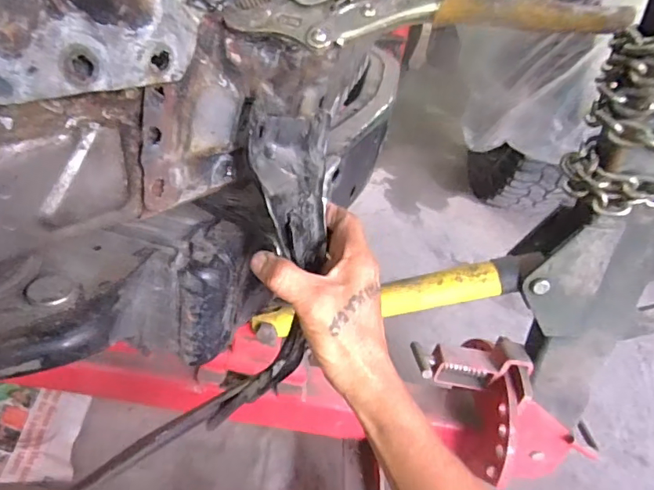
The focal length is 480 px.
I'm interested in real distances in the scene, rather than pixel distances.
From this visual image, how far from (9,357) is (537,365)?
0.816 m

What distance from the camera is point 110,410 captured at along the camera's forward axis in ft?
3.095

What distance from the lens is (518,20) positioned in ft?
0.866

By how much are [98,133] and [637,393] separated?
143.8 cm

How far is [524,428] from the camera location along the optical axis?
921 mm

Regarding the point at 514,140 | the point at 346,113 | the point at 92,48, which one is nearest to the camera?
the point at 92,48

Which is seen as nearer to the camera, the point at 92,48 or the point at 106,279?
the point at 92,48

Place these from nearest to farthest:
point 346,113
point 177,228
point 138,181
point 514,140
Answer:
1. point 138,181
2. point 177,228
3. point 346,113
4. point 514,140

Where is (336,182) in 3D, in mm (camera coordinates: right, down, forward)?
(7, -70, 554)

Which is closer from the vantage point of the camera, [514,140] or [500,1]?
[500,1]

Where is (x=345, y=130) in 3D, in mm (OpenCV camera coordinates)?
(19, -137, 589)

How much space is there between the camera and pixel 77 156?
250 mm

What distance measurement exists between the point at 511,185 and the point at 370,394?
177.1 centimetres

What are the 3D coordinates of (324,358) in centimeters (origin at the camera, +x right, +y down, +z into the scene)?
(-0.3, 7.8, 32.7)

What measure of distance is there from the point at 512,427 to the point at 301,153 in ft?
2.139

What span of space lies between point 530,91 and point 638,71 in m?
1.282

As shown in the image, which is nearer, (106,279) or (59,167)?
(59,167)

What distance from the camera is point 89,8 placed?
22.7 centimetres

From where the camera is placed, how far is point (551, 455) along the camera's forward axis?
0.921 m

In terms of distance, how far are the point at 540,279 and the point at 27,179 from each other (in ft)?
2.269

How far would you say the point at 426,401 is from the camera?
3.010 feet

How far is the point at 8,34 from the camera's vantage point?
19.8 cm

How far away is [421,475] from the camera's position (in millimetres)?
306
